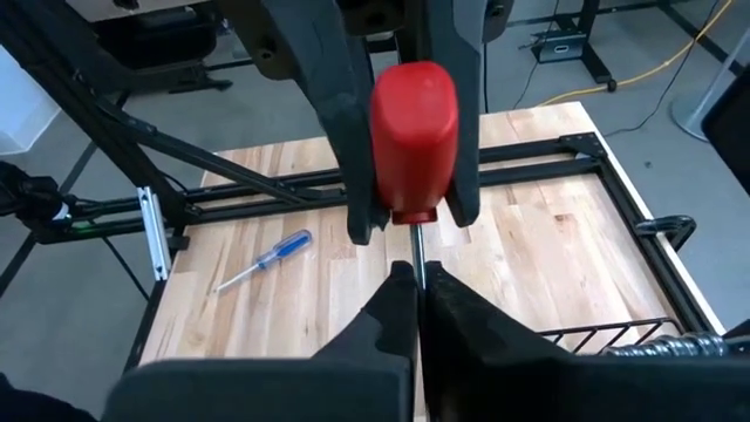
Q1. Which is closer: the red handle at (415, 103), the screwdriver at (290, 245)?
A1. the red handle

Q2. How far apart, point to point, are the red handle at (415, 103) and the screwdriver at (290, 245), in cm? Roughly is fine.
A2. 57 cm

